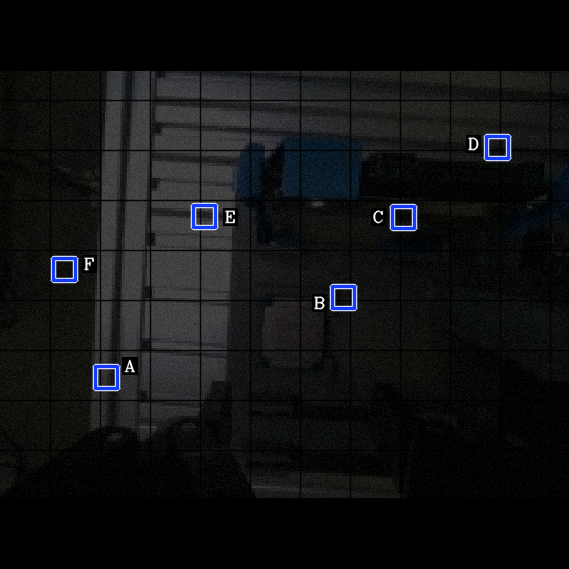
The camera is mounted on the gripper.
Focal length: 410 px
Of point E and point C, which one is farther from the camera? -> point E
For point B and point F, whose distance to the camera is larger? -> point F
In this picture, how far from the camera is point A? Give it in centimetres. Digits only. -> 29.8
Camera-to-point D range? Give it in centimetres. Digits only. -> 29.5
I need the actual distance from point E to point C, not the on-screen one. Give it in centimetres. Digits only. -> 17.3
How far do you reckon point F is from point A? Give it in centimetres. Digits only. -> 93.9
